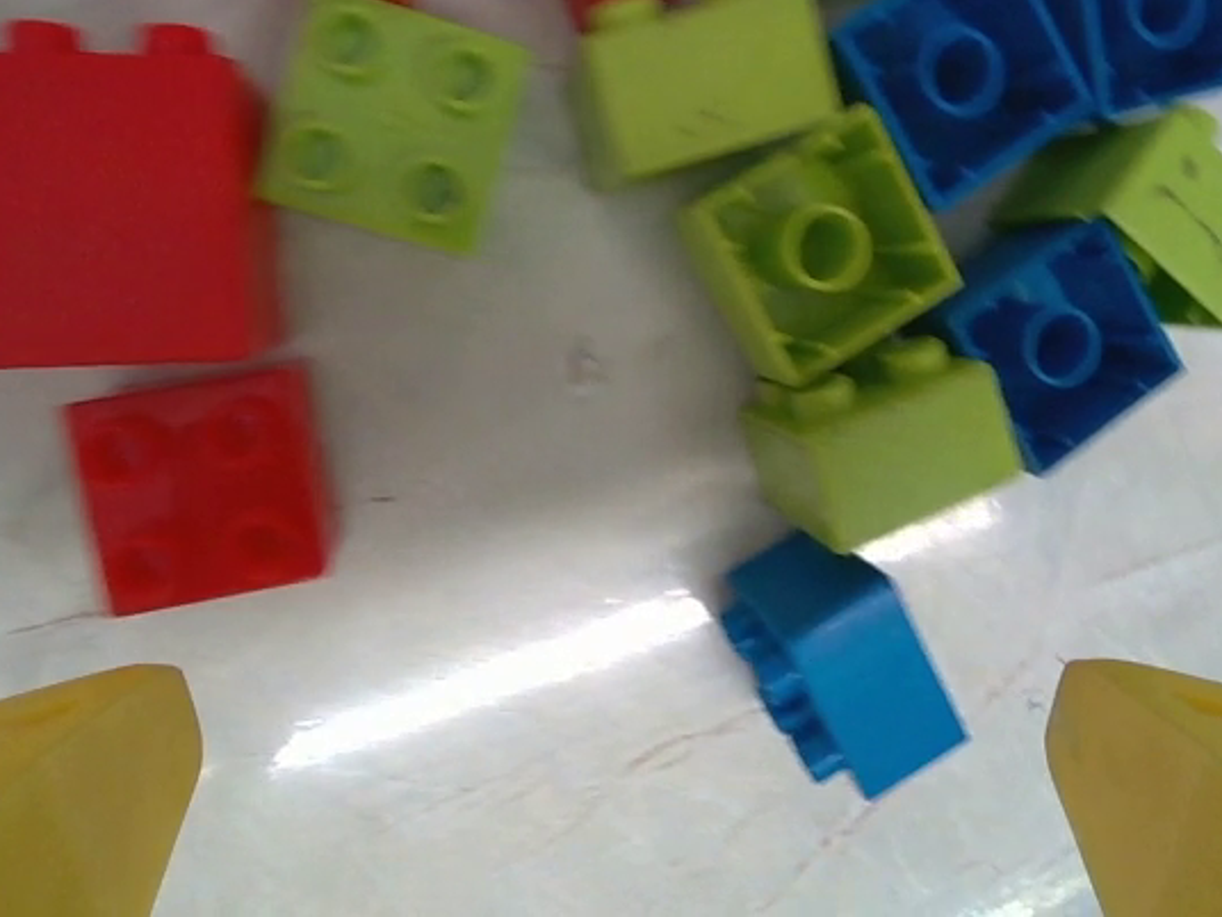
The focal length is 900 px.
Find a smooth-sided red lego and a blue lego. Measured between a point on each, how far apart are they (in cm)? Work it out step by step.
Smooth-sided red lego: at (204, 477), depth ≈ 12.7 cm
Blue lego: at (821, 630), depth ≈ 13.4 cm
Offset across the image ≈ 9.2 cm
Depth offset = 13.4 − 12.7 = 0.7 cm
Straight-line distance = √(offset across the image² + depth offset²) = √(9.2² + 0.7²) = 9.2 cm
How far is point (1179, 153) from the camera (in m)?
0.136
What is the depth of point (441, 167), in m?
0.125
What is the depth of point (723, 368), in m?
0.158
